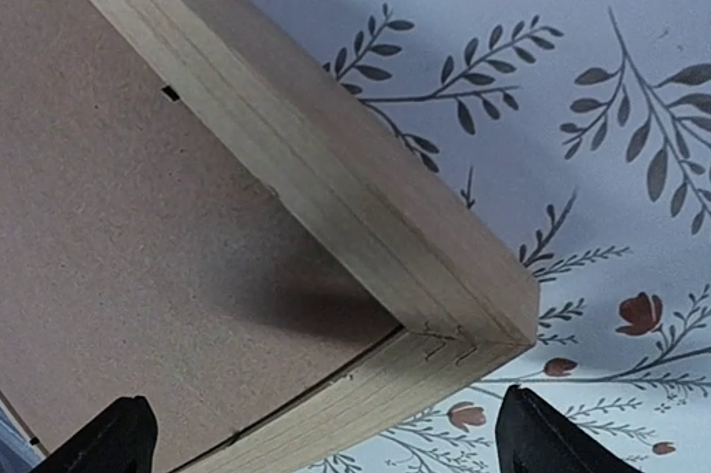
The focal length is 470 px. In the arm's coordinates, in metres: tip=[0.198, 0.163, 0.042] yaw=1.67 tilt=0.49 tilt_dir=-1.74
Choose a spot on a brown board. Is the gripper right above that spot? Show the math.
Brown board: at (105, 256)
Going straight down, the gripper lands at: (342, 395)
Offset right in the picture ≈ -0.086 m
Offset up in the picture ≈ 0.015 m
Picture right, in the arm's axes = (cos(yaw), sin(yaw)) = (cos(1.67), sin(1.67)) = (-0.099, 0.995)
Picture up, in the arm's axes = (-sin(yaw), cos(yaw)) = (-0.995, -0.099)
Move = offset right · picture right + offset up · picture up = -0.086 · (-0.099, 0.995) + 0.015 · (-0.995, -0.099) = (-0.006, -0.087) m
Target = tip + move = (0.198, 0.163) + (-0.006, -0.087) = (0.192, 0.076) m
Length of the move = √((-0.006)² + (-0.087)²) = 0.087 m
Lined up (within 0.02 m)? 0.087 ≥ 0.02, so no
